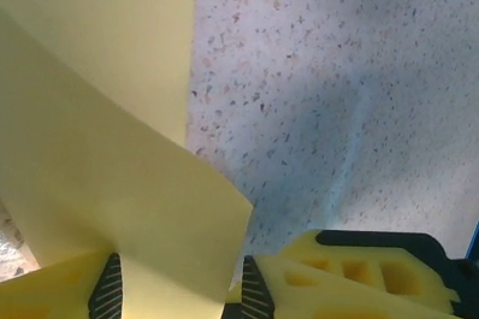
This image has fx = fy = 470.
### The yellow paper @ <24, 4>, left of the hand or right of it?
Looks like left.

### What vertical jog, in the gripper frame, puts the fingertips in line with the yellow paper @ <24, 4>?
It's 50 mm up.

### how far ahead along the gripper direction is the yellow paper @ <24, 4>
About 17 mm, forward only.

